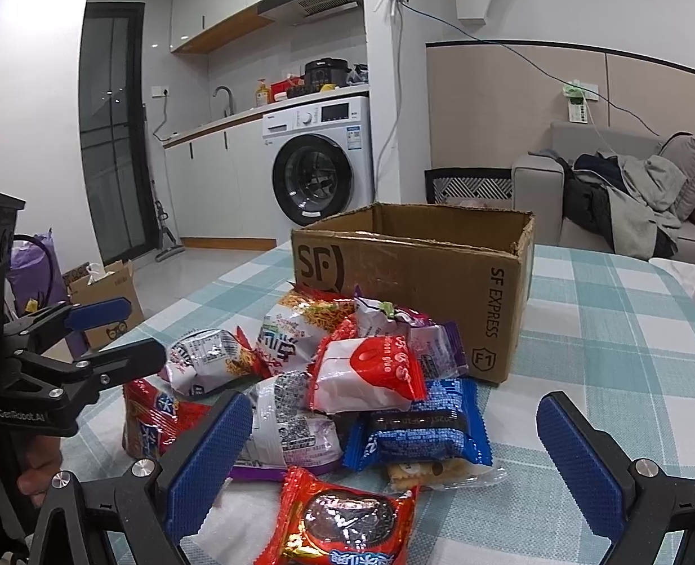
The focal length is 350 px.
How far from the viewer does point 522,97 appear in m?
2.21

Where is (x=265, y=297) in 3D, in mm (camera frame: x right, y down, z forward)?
(-115, 20, 477)

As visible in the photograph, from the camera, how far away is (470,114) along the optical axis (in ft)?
8.15

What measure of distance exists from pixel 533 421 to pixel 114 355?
0.890ft

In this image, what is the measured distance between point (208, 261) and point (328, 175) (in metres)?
1.23

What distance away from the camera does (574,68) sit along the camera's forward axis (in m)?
1.87

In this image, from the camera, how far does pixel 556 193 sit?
1267mm

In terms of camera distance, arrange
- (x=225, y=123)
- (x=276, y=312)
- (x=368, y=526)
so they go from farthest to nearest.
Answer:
(x=225, y=123), (x=276, y=312), (x=368, y=526)

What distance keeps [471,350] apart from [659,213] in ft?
4.95

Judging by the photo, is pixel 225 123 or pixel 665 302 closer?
pixel 665 302

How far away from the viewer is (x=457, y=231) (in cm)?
40.3

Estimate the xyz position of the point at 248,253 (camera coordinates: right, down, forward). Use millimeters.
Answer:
(-810, -235, 2730)

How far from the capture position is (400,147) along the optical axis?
1.99 metres

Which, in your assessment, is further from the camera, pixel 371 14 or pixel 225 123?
pixel 225 123

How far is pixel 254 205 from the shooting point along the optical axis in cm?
255.6

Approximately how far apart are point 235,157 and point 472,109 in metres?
1.93

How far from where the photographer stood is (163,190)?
2.96m
